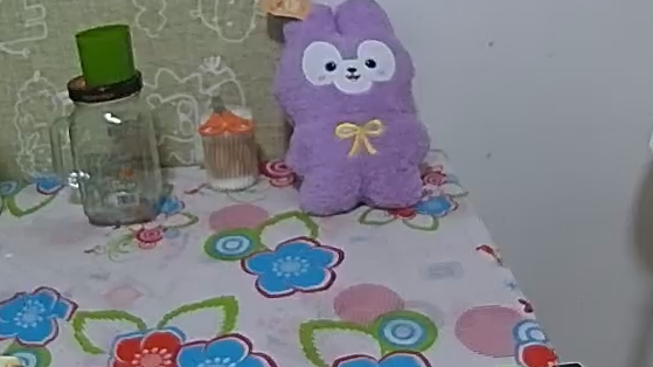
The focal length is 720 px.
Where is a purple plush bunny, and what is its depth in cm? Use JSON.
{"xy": [344, 75], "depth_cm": 68.5}
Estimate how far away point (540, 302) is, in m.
0.894
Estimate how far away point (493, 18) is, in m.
0.757
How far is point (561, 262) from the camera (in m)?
0.871
